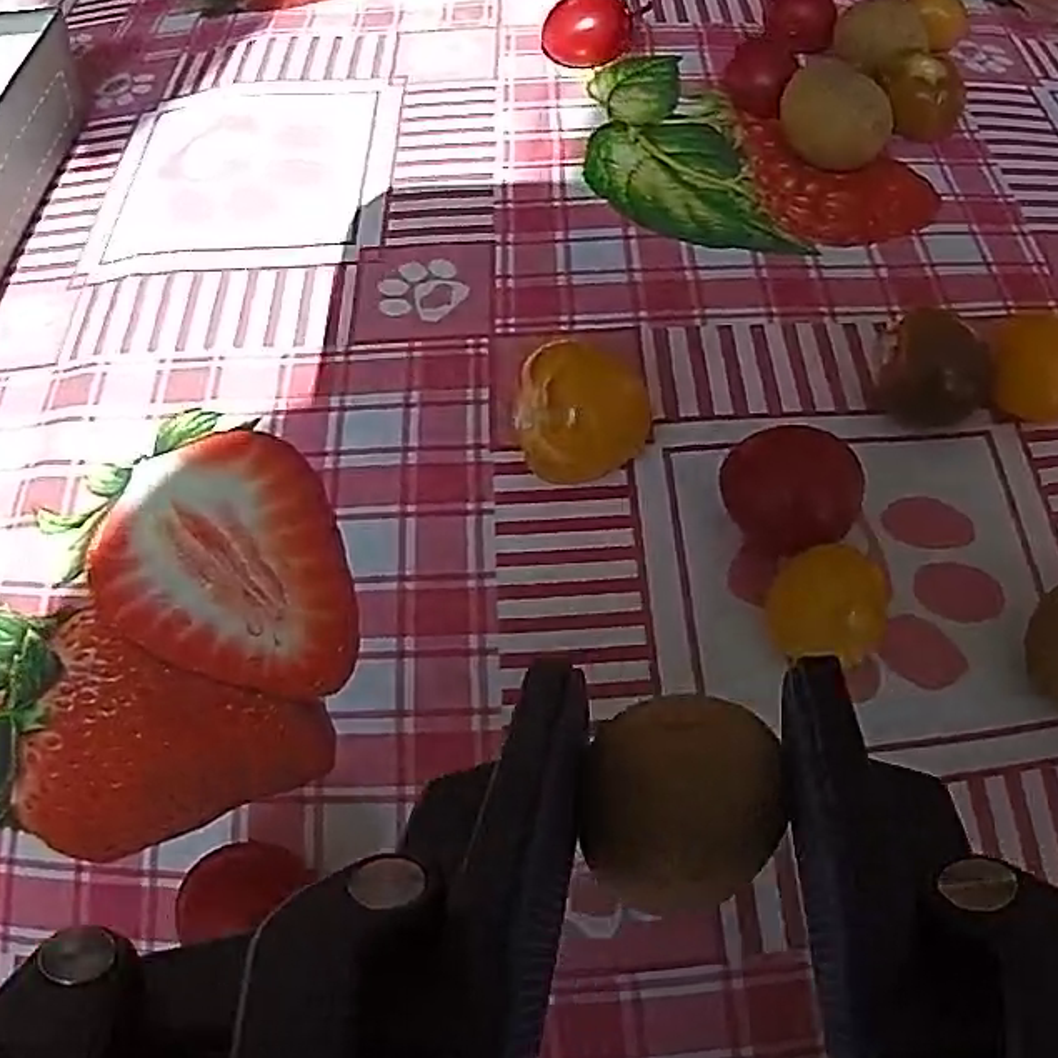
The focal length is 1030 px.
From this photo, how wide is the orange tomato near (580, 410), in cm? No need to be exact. 2 centimetres.
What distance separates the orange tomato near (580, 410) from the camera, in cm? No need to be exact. 17 centimetres.
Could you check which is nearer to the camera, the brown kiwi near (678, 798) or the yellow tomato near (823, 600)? The brown kiwi.
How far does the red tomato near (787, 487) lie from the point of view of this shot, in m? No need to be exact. 0.16 metres.
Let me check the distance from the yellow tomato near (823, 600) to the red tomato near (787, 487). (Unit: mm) 20 millimetres.
